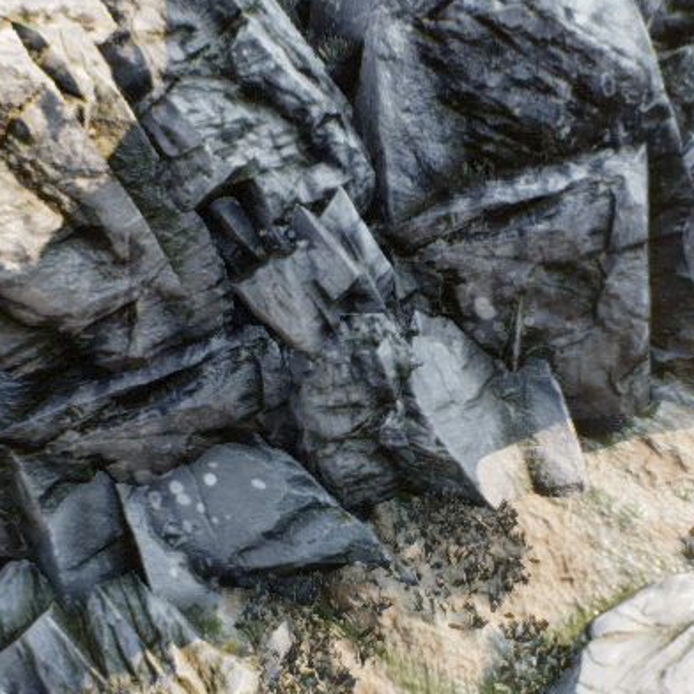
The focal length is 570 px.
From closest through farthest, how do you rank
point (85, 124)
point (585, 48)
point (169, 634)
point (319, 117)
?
point (85, 124), point (169, 634), point (319, 117), point (585, 48)

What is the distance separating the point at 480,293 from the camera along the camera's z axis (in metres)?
9.29

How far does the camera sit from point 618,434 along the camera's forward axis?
395 inches

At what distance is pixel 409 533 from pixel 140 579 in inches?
162

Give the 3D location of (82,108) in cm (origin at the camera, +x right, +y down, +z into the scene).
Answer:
(-296, -262, 696)

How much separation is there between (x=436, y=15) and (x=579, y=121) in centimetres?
275

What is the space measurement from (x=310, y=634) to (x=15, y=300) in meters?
5.76

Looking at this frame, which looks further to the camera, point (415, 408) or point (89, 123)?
point (415, 408)

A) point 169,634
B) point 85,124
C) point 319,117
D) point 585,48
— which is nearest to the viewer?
point 85,124

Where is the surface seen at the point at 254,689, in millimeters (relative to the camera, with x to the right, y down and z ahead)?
(-1223, 4538, 7062)

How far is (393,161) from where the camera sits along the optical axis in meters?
8.95

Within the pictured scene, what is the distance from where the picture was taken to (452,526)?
8.54 m

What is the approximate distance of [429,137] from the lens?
9200 millimetres

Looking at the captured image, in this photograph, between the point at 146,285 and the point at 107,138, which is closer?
the point at 107,138

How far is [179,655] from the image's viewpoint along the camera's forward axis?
7.30 meters

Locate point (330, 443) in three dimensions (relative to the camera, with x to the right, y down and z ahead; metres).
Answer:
(-0.24, 1.50, 8.47)

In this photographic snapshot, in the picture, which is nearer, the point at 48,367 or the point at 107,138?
the point at 107,138

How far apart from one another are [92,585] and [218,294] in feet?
15.3

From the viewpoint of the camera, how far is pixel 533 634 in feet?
24.1

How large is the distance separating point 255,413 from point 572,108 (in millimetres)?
6923

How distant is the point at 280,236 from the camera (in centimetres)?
788

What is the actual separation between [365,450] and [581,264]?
4532 millimetres

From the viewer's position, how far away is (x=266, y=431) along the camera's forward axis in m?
8.78
